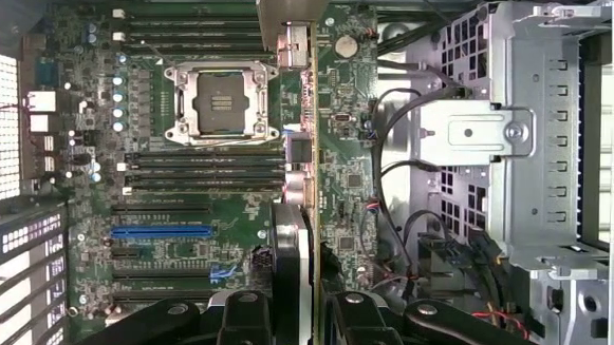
Along the viewing direction, how far away is the processor socket seen at 220,95, in cm? -> 37.7
Along the viewing direction, how far away is the motherboard seen at 175,115, in cm? -> 37.3
Along the viewing direction, how far away is the silver bracket seen at 462,132, in cm? -> 30.4
the silver bracket seen at 462,132 how wide
[cm] -> 4.7
From the image, estimate how long the silver bracket seen at 462,132 really is. [cm] -> 8.9
Measure the processor socket seen at 220,95 to the motherboard seen at 175,115, straight line. [cm] -> 4.4
